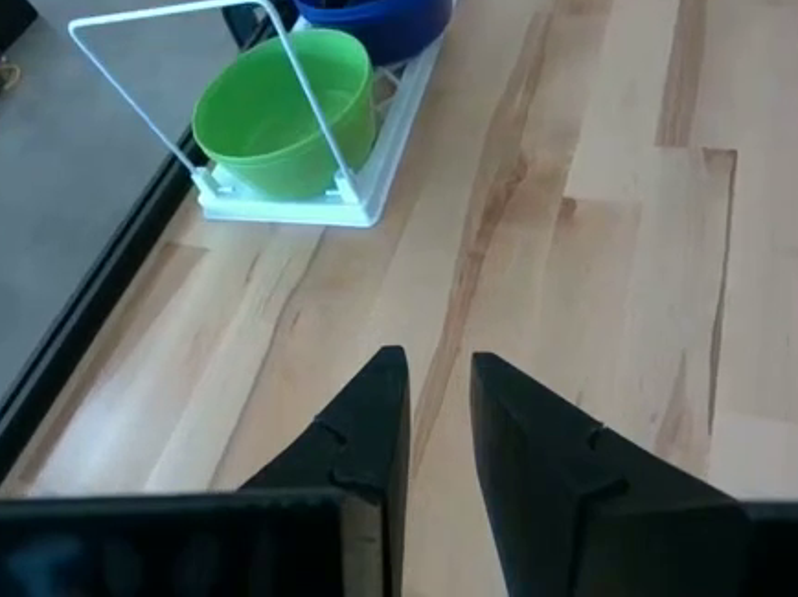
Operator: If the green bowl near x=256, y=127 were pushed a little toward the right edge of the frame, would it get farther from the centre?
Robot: no
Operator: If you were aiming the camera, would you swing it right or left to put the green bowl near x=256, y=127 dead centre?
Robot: left
